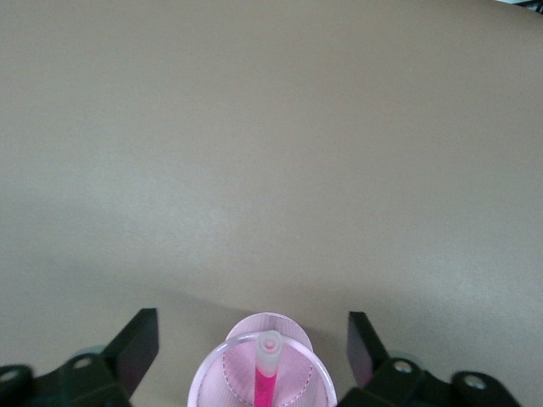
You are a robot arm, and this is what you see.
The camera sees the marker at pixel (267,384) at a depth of 0.217 metres.
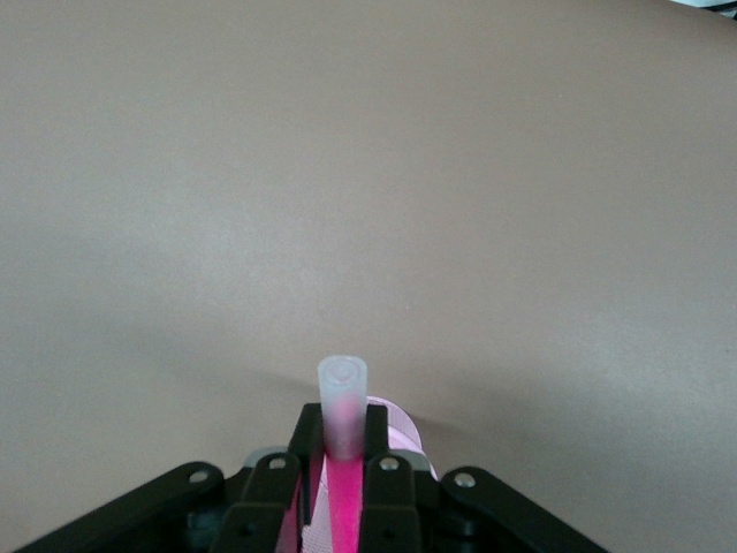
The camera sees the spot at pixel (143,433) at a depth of 0.337 metres.
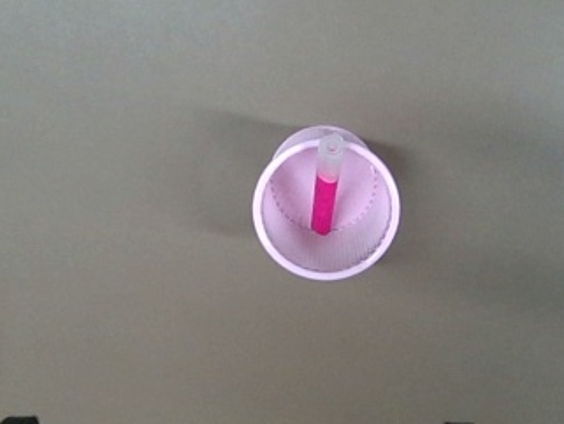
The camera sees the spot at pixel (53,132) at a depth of 0.511 metres.
